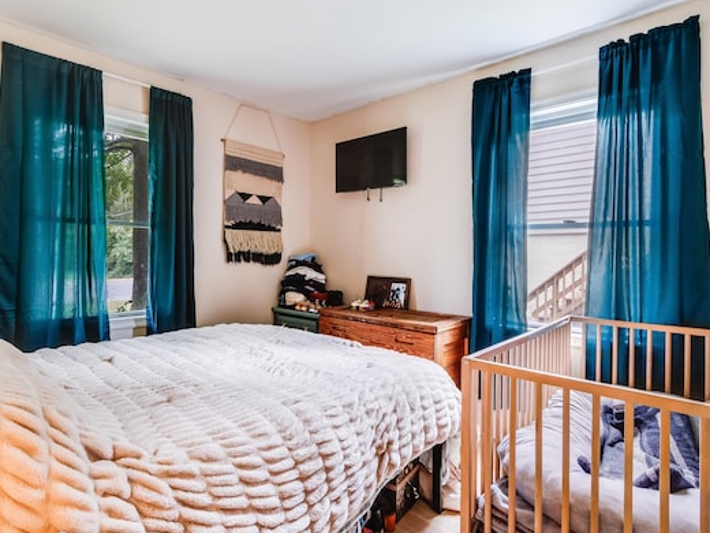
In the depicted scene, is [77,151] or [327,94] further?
[327,94]

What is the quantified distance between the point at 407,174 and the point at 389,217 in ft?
1.25

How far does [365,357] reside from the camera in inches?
79.9

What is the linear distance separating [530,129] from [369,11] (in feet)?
4.14

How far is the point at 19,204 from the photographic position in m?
2.24

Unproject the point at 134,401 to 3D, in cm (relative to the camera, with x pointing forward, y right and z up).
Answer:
(137, -79, -48)

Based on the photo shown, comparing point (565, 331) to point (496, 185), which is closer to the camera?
point (565, 331)

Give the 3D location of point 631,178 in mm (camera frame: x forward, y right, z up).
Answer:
(2218, 1469, 467)

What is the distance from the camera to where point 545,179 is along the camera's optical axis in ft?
8.84

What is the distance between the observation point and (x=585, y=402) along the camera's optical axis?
6.85 ft

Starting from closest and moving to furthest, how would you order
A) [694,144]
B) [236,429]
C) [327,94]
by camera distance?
1. [236,429]
2. [694,144]
3. [327,94]

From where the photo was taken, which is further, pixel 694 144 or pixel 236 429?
pixel 694 144

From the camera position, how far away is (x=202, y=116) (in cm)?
316

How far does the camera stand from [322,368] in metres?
1.80

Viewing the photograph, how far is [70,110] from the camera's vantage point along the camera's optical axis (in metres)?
2.43

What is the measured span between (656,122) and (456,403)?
70.6 inches

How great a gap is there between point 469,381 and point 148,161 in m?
2.65

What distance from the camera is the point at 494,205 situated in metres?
2.72

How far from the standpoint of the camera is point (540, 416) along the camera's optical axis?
1.22 m

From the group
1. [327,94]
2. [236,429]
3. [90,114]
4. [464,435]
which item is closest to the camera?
[236,429]

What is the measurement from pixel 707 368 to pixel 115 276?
137 inches

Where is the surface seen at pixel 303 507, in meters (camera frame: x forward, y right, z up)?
(1.12, -0.15, -0.69)

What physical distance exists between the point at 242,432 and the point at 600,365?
6.63 feet
